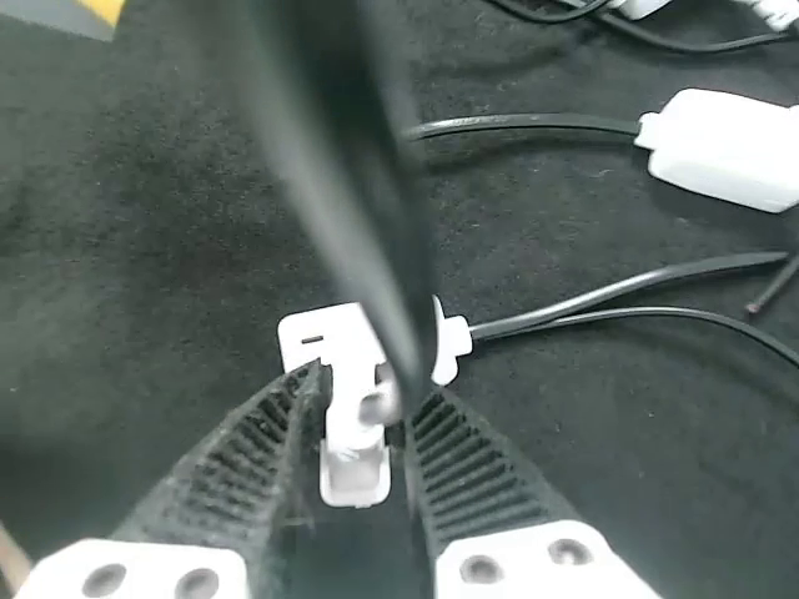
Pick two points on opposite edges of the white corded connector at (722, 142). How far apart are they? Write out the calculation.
Real span ≈ 3.3 cm
Edge pixels: (711, 195), (733, 95)
Span in the image = sqrt((733 - 711)^2 + (195 - 95)^2) = 102 px
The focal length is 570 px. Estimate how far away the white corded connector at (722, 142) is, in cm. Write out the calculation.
Depth = focal length * real span / span in the image = 570 * 3.3 / 102 = 18.4 cm
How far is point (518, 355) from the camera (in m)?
0.18
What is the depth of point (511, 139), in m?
0.20
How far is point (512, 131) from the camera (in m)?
0.20
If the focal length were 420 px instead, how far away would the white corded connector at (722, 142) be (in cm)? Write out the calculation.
Depth = focal length * real span / span in the image = 420 * 3.3 / 102 = 13.6 cm
